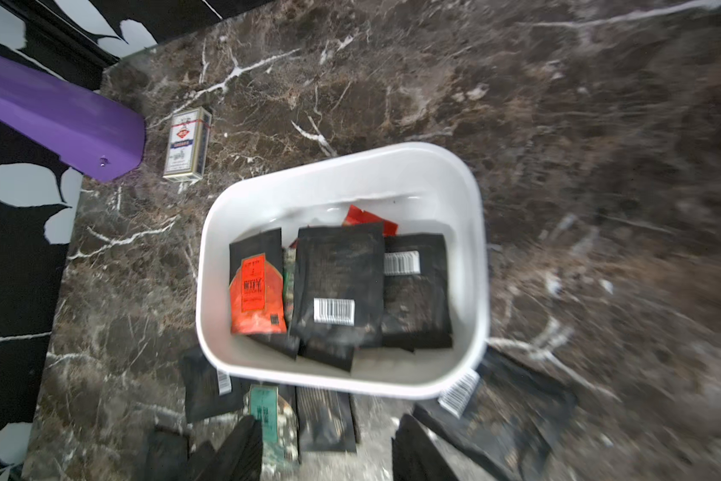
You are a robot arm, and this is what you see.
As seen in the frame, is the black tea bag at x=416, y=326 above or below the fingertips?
above
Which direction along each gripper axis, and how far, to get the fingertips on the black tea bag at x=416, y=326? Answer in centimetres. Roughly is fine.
7 centimetres to the right, 6 centimetres down, 12 centimetres forward
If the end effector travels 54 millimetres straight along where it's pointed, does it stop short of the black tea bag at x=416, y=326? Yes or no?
yes
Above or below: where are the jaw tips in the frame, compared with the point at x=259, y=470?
above
